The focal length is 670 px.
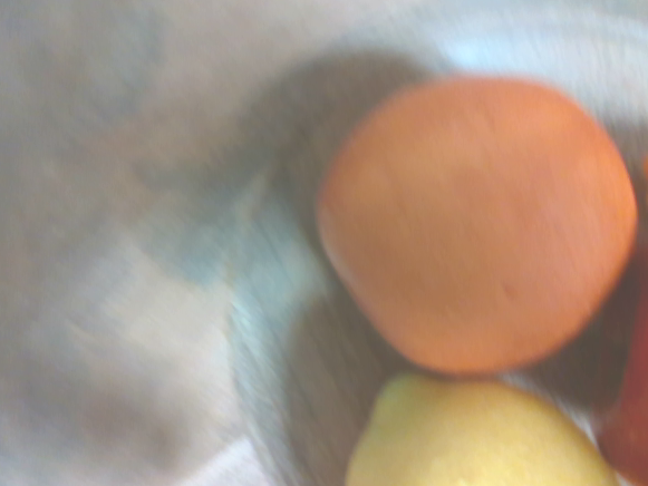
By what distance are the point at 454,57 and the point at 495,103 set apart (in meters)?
0.061

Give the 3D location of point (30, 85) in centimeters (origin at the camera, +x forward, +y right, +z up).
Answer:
(22.9, -9.8, 5.3)

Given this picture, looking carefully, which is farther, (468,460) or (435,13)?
(435,13)

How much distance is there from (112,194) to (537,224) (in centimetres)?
13.5

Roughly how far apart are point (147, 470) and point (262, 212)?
0.298 feet

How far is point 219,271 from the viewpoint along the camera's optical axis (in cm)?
22.0

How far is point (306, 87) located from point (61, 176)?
0.086 m

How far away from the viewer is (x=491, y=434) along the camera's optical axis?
169 mm

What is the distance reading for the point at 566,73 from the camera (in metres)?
0.236

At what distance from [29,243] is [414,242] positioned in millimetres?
129

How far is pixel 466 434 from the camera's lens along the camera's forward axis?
170 millimetres

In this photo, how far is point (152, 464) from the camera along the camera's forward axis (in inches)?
8.55

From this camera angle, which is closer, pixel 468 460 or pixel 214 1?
pixel 468 460

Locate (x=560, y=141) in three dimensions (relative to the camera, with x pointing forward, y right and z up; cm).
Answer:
(17.4, 6.1, 2.6)

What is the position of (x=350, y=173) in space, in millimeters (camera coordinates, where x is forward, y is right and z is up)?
(184, 7, 19)

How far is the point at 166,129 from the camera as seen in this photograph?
0.742 feet

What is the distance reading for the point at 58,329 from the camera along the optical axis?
0.220 metres

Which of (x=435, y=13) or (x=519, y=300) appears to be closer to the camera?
(x=519, y=300)

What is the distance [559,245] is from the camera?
0.558 ft

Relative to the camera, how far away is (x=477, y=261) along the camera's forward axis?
0.560 ft

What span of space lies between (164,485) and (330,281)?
0.084 m
